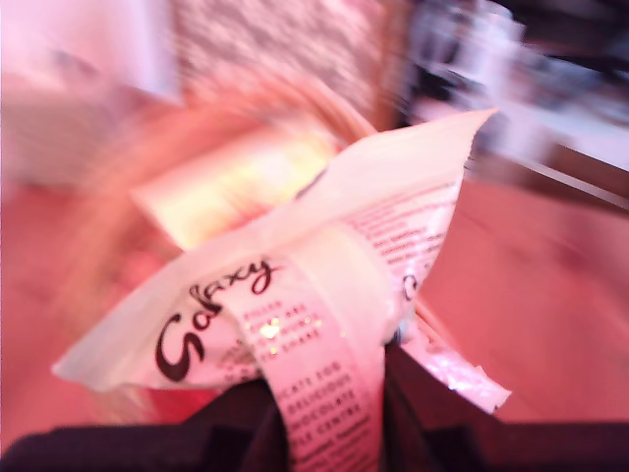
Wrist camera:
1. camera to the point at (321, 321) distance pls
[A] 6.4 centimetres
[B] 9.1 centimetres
B
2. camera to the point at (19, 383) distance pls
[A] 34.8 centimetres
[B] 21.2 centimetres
A
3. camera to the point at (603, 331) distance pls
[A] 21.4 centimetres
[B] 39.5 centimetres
B
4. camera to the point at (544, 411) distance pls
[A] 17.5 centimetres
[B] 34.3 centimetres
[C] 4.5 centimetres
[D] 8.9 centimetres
B
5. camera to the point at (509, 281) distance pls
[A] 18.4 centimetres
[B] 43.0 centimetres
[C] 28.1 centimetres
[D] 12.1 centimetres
B
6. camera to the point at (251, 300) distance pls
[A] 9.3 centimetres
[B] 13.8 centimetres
A
